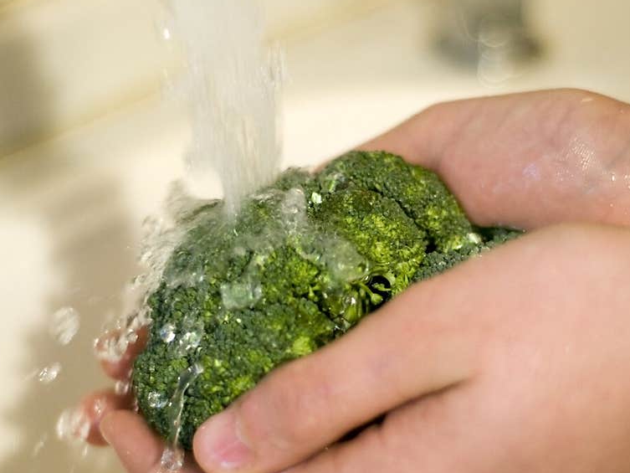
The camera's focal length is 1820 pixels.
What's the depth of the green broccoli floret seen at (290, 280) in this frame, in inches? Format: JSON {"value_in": 19.3}
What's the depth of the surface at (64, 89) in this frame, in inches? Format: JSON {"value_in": 28.1}
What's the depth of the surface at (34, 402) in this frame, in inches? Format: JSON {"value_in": 25.7}
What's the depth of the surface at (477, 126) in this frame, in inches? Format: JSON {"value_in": 23.1}
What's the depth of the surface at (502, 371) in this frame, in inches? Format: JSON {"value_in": 18.3}
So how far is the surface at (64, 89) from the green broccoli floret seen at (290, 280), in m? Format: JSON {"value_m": 0.254}
